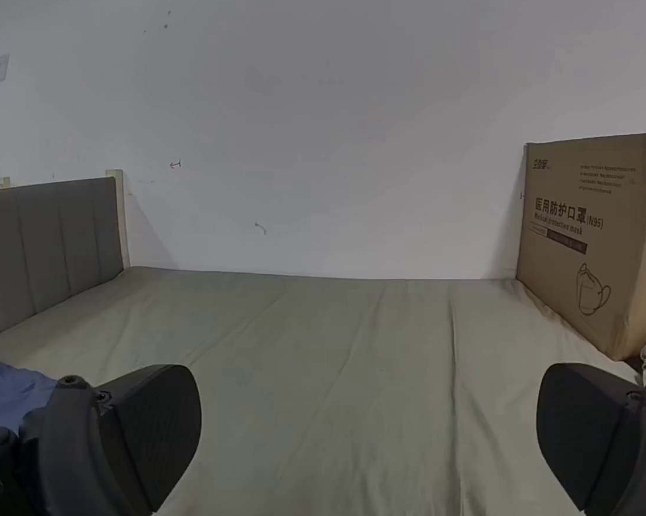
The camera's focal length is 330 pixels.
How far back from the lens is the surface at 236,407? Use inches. 19.9 in
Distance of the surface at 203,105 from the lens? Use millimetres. 1050 mm
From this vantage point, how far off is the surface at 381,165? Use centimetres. 103.9 cm
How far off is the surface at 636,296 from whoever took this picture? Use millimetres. 475 mm
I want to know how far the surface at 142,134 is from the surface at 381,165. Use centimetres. 90.2 cm
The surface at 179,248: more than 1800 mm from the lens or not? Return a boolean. False
